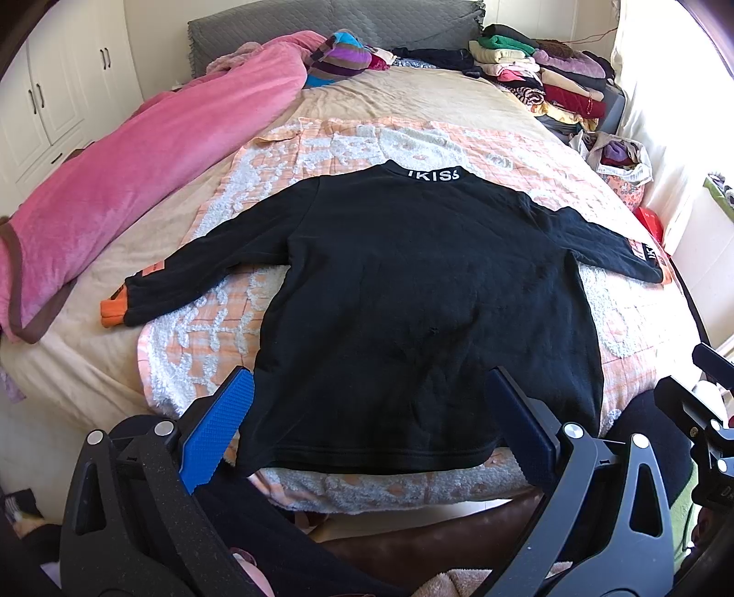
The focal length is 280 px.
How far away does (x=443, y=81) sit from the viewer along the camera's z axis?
1.083m

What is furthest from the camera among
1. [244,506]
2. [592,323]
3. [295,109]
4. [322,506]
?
[295,109]

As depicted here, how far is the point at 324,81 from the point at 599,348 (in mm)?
1315

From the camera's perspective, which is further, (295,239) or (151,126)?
(151,126)

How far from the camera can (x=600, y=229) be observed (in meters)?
0.398

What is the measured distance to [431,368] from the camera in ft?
0.823

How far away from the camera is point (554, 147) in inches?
25.48

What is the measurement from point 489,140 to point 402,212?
1.518 feet

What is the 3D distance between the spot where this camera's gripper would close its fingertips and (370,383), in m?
0.123

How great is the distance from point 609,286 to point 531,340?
22.0cm

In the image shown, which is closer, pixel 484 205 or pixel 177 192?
pixel 484 205

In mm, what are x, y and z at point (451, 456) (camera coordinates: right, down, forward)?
(77, 147, 217)

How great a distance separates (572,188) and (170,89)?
9.276 feet

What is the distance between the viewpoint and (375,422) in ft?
0.763

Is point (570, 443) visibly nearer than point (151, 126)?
Yes

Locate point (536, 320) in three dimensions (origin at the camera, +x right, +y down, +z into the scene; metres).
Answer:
(0.196, 0.031, 0.283)

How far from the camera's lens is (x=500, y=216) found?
0.401 metres

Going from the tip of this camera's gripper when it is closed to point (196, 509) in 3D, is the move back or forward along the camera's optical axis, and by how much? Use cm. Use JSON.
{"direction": "back", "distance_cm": 9.1}

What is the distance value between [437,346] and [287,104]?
34.09 inches

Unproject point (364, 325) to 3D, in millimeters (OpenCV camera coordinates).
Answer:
(-2, 31, 270)

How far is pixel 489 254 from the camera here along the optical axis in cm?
35.0

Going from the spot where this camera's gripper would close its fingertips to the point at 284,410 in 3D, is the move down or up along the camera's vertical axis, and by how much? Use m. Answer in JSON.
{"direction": "down", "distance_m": 0.070}

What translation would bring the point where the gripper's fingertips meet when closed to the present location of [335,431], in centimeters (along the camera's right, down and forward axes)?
(-2.8, 8.9, 10.0)

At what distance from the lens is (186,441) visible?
6.1 centimetres

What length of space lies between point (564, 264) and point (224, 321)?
452 millimetres

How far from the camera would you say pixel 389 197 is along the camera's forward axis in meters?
0.408

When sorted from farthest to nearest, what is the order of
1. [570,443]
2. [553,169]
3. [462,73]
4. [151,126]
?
[462,73] → [553,169] → [151,126] → [570,443]
